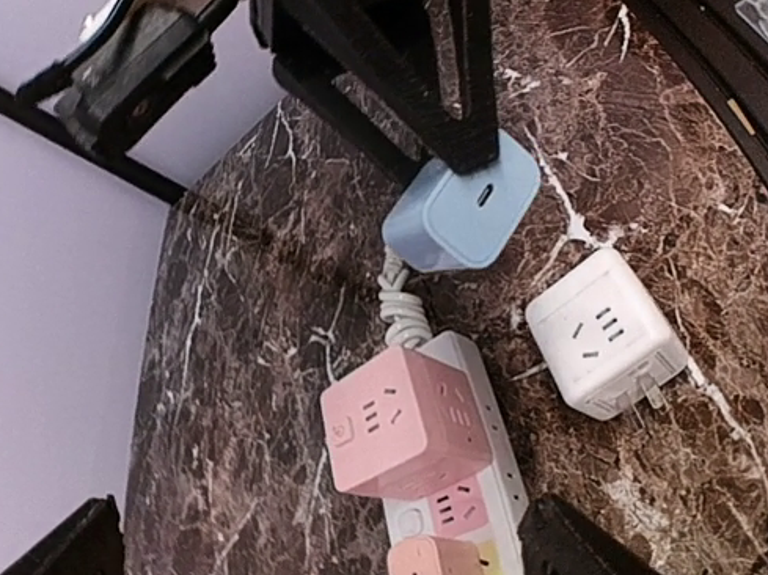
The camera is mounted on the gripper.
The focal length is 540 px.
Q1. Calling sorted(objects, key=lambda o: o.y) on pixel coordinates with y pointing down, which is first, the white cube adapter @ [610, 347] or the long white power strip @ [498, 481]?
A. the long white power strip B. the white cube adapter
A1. B

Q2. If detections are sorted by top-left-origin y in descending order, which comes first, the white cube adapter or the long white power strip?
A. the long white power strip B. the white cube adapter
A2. A

